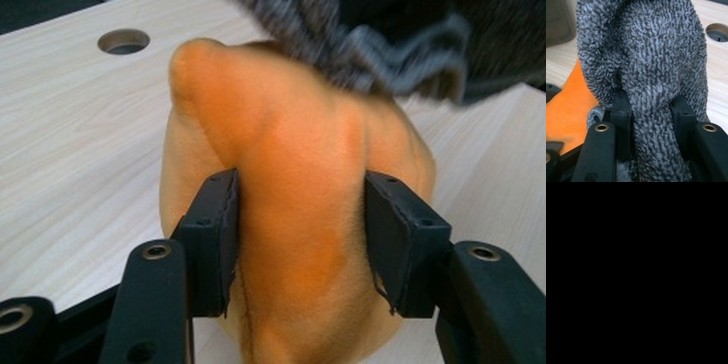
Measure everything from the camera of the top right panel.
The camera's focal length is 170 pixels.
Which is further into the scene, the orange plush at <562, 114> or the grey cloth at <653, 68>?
the orange plush

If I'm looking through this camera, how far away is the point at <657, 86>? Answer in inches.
3.1 inches

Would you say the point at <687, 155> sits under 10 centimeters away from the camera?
yes

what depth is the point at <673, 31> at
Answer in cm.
7.8 centimeters

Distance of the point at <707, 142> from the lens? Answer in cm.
6.2 centimeters

